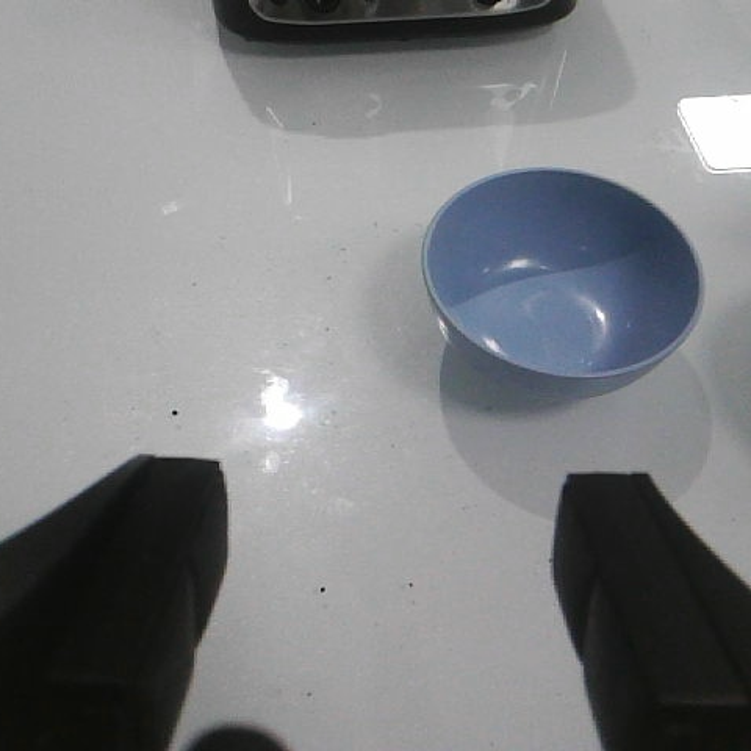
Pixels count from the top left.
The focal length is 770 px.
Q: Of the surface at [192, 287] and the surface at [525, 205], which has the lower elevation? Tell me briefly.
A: The surface at [192, 287] is lower.
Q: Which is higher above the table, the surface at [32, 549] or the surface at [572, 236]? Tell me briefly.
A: It's the surface at [32, 549].
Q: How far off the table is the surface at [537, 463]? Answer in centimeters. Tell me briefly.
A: It's 0.0 centimetres up.
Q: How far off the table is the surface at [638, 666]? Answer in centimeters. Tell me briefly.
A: It's 24.9 centimetres up.
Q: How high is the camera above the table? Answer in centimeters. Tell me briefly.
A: It's 32.9 centimetres up.
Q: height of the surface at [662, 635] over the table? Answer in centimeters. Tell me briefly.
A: Its height is 24.8 centimetres.
